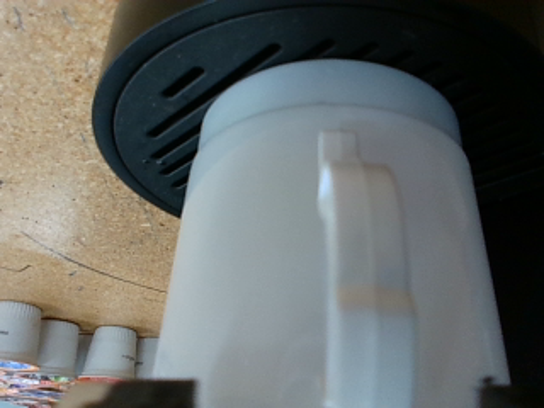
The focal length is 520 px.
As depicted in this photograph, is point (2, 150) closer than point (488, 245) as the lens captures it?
No

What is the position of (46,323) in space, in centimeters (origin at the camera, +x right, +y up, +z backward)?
(-19.0, -9.8, -42.5)

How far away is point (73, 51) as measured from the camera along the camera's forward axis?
151mm

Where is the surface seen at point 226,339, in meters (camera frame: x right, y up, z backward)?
(-0.009, -0.022, -0.083)

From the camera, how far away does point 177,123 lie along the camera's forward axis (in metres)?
0.127

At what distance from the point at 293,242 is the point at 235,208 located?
1.4cm

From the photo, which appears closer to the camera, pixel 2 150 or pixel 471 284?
pixel 471 284

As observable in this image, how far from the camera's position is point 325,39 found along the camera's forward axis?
4.01 inches

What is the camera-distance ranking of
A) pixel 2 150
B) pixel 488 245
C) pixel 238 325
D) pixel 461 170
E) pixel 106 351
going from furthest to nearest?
pixel 106 351
pixel 2 150
pixel 488 245
pixel 461 170
pixel 238 325

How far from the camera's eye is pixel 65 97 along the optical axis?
170mm

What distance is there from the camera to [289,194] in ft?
0.301

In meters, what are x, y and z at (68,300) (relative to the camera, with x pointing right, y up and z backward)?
(-0.155, -0.071, -0.383)

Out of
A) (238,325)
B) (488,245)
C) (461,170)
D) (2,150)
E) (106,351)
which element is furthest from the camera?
(106,351)

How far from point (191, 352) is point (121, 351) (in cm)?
38.4

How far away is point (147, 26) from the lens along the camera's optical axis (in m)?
0.101

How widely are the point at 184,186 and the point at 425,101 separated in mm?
77

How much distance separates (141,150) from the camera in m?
0.139

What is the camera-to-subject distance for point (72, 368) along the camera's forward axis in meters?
0.427

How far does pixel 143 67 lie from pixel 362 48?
45 mm

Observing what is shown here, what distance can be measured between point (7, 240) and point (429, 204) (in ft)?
0.846

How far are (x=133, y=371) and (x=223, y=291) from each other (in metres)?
0.397

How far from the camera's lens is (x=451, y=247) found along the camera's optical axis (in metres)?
0.095

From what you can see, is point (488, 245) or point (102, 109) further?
point (488, 245)
